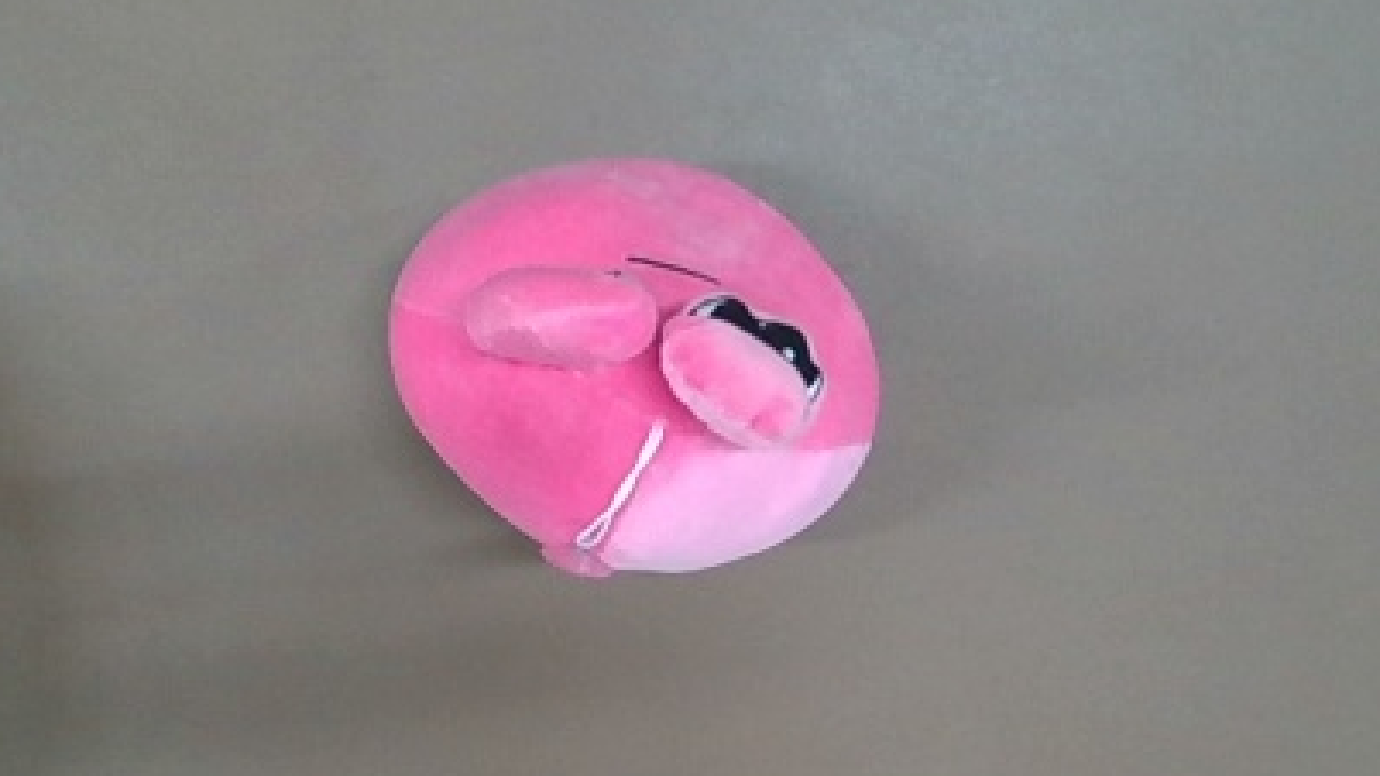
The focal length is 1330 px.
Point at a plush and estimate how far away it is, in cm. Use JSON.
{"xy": [633, 358], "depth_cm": 43.8}
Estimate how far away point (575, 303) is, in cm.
41.1
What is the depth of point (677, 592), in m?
0.608
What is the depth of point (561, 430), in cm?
45.3
